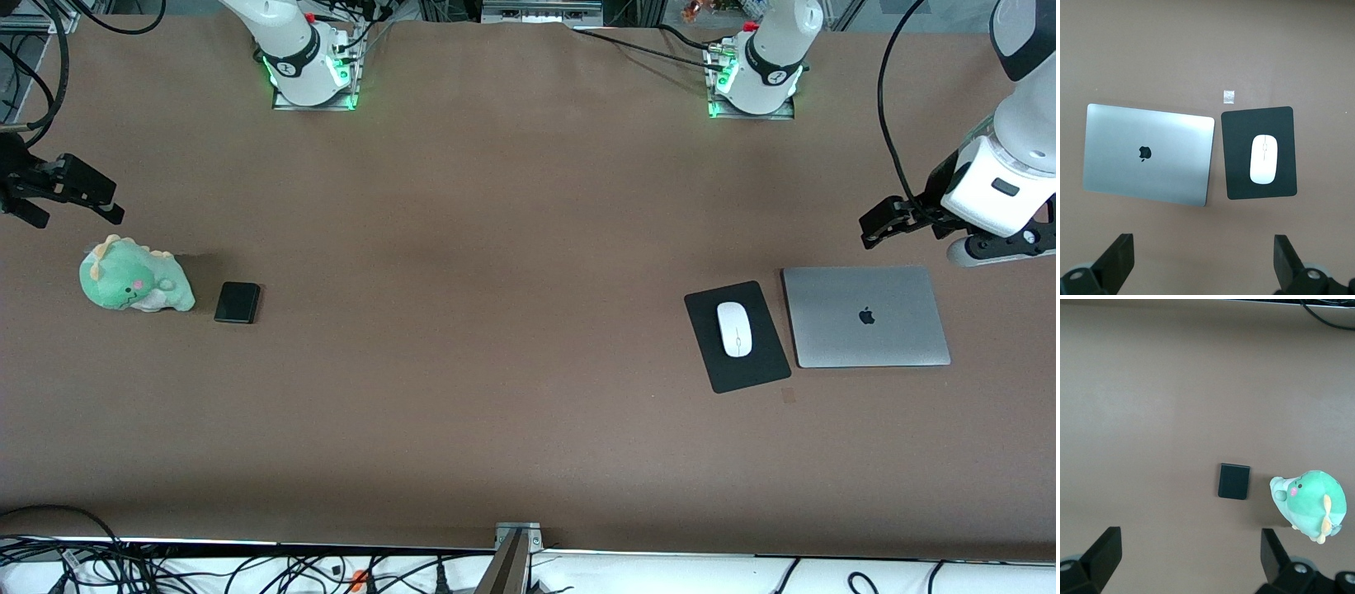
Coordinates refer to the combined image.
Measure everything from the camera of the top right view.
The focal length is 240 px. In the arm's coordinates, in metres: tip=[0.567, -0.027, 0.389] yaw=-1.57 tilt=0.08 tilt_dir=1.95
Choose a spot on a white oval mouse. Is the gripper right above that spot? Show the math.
White oval mouse: at (1264, 160)
Spot straight below the gripper: (1228, 156)
Gap right in the picture: about 0.083 m
Gap up in the picture: about -0.009 m
Picture right, in the arm's axes = (cos(yaw), sin(yaw)) = (cos(-1.57), sin(-1.57)) = (0.001, -1.000)
Picture up, in the arm's axes = (-sin(yaw), cos(yaw)) = (1.000, 0.001)
Move = gap right * picture right + gap up * picture up = 0.083 * (0.001, -1.000) + (-0.009) * (1.000, 0.001) = (-0.009, -0.083) m
Goal = tip + move = (0.567, -0.027) + (-0.009, -0.083) = (0.558, -0.110) m
Distance to move = sqrt((-0.009)^2 + (-0.083)^2) = 0.083 m
Lined up (within 0.02 m)? 0.083 >= 0.02, so no
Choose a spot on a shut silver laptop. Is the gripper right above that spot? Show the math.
Shut silver laptop: at (1146, 154)
Spot straight below the gripper: (1228, 156)
Gap right in the picture: about -0.190 m
Gap up in the picture: about 0.010 m
Picture right, in the arm's axes = (cos(yaw), sin(yaw)) = (cos(-1.57), sin(-1.57)) = (0.001, -1.000)
Picture up, in the arm's axes = (-sin(yaw), cos(yaw)) = (1.000, 0.001)
Move = gap right * picture right + gap up * picture up = -0.190 * (0.001, -1.000) + 0.010 * (1.000, 0.001) = (0.010, 0.190) m
Goal = tip + move = (0.567, -0.027) + (0.010, 0.190) = (0.577, 0.163) m
Distance to move = sqrt(0.010^2 + 0.190^2) = 0.190 m
Lined up (within 0.02 m)? 0.190 >= 0.02, so no
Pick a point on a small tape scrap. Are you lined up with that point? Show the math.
Small tape scrap: at (1229, 96)
Spot straight below the gripper: (1228, 156)
Gap right in the picture: about 0.006 m
Gap up in the picture: about 0.138 m
Picture right, in the arm's axes = (cos(yaw), sin(yaw)) = (cos(-1.57), sin(-1.57)) = (0.001, -1.000)
Picture up, in the arm's axes = (-sin(yaw), cos(yaw)) = (1.000, 0.001)
Move = gap right * picture right + gap up * picture up = 0.006 * (0.001, -1.000) + 0.138 * (1.000, 0.001) = (0.138, -0.006) m
Goal = tip + move = (0.567, -0.027) + (0.138, -0.006) = (0.705, -0.033) m
Distance to move = sqrt(0.138^2 + (-0.006)^2) = 0.138 m
Lined up (within 0.02 m)? 0.138 >= 0.02, so no
